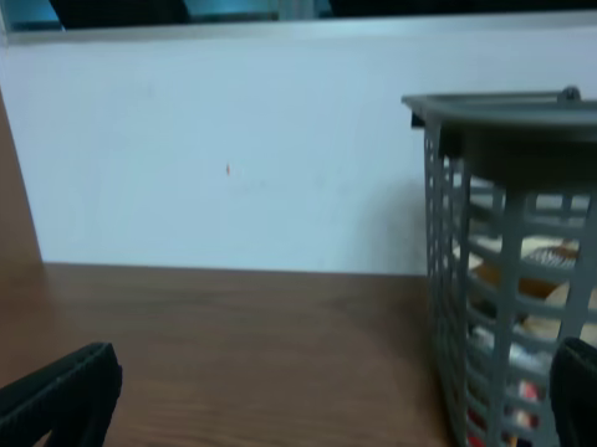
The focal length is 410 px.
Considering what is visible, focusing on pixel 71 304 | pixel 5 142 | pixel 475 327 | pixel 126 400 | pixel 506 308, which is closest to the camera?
pixel 506 308

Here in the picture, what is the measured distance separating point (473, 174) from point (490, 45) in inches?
16.42

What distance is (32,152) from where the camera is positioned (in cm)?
66.8

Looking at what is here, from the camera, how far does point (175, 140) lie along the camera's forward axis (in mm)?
624

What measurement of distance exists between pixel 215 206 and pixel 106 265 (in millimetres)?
233

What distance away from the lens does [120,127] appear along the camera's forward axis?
631 mm

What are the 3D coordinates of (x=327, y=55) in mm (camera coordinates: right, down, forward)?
(41, -232, 553)

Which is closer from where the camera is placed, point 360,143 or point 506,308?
point 506,308

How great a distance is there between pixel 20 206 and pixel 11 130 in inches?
4.89

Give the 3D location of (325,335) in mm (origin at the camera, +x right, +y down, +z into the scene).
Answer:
(33, 137, 491)

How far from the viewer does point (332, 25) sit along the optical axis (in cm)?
54.1

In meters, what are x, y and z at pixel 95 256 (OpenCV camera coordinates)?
(-0.355, 0.058, 0.714)

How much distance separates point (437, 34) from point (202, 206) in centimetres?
42.3

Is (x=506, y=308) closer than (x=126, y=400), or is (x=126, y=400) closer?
(x=506, y=308)

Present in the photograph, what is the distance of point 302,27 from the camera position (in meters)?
0.547

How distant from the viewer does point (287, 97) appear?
57.8cm

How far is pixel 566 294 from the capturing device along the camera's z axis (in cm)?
20.8

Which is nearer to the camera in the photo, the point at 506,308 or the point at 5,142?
the point at 506,308

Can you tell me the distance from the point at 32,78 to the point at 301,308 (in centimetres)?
54.0

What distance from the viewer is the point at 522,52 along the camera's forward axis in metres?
0.516

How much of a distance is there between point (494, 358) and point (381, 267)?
403mm

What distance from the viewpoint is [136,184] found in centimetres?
65.8

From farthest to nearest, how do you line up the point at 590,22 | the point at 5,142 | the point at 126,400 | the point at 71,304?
the point at 5,142 > the point at 71,304 > the point at 590,22 > the point at 126,400
